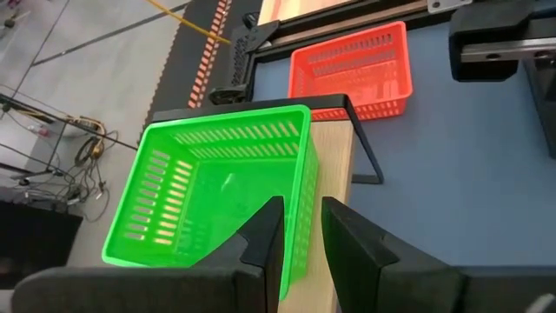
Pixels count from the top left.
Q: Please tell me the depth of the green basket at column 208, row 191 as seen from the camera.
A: Maybe 10.4 inches.
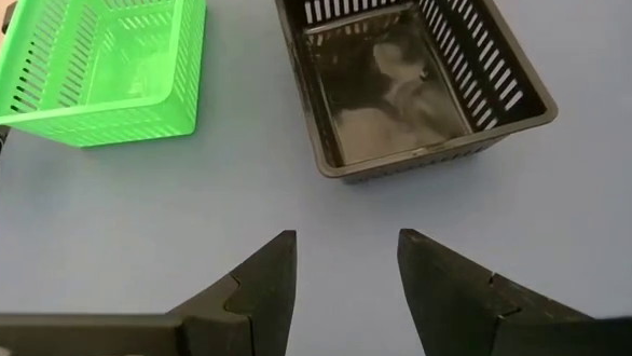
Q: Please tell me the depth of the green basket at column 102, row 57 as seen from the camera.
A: Maybe 10.2 inches.
